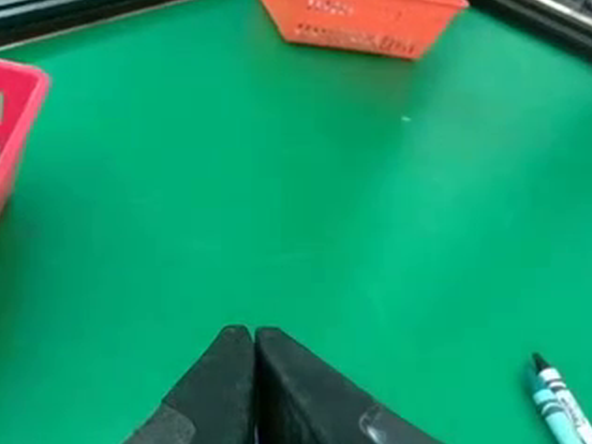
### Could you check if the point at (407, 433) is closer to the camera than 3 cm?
No.

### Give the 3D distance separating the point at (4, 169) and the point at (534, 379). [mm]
241 mm.

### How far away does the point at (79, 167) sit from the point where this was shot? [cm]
30.2 cm.

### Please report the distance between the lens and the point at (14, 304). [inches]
8.8 in.

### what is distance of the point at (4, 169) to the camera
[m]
0.198 m.

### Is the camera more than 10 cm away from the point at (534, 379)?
Yes.

